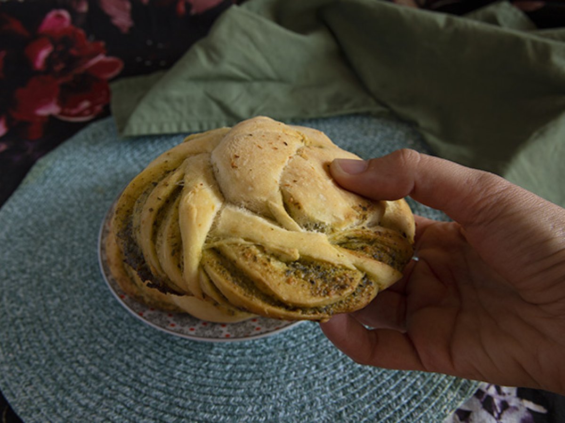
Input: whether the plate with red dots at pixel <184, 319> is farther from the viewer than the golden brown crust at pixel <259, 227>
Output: Yes
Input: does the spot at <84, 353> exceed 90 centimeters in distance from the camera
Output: No
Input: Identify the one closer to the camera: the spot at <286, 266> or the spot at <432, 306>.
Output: spot at <286, 266>
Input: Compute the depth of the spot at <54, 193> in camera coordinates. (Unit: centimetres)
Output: 51.6
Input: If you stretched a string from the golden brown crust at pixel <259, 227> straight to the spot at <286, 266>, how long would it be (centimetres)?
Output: 2.4
